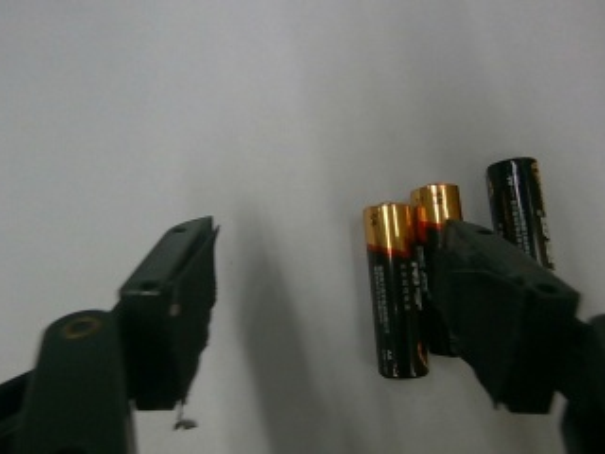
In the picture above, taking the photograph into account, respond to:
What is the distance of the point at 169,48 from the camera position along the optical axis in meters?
0.14

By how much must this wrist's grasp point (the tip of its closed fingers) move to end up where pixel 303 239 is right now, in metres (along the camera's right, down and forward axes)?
(-0.004, -0.002, 0.018)

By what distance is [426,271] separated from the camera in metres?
0.12

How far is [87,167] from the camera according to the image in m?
0.13

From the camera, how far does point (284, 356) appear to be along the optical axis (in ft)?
0.41

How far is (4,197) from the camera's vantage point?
12.7 centimetres

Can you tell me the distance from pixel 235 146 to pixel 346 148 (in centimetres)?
3.6

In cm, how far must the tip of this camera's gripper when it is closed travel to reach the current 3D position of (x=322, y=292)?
2.1

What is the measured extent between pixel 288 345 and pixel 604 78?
0.14 meters

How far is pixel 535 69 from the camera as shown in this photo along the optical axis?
14.2cm

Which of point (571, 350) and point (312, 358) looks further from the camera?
point (312, 358)

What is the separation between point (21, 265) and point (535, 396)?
0.457 ft

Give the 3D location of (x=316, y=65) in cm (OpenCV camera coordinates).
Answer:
(0.5, -5.5, 13.9)

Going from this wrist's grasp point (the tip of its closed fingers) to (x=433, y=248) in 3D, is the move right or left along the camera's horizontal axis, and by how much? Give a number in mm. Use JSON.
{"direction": "right", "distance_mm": 34}

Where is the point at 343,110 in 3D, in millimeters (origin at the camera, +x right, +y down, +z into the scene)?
(13, -39, 137)

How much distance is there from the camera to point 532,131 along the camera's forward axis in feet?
0.46

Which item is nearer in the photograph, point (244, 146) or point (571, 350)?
point (571, 350)

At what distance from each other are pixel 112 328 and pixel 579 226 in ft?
0.46

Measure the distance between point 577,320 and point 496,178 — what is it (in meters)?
0.07

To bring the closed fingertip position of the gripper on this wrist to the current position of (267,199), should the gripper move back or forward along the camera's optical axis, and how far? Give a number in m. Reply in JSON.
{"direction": "forward", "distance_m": 0.019}

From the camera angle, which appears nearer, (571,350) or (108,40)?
(571,350)

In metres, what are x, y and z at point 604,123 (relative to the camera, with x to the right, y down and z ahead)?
(0.101, -0.035, 0.141)

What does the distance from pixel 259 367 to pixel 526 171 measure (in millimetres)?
99

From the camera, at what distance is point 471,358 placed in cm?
8.2

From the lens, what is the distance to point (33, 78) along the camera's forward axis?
0.435ft
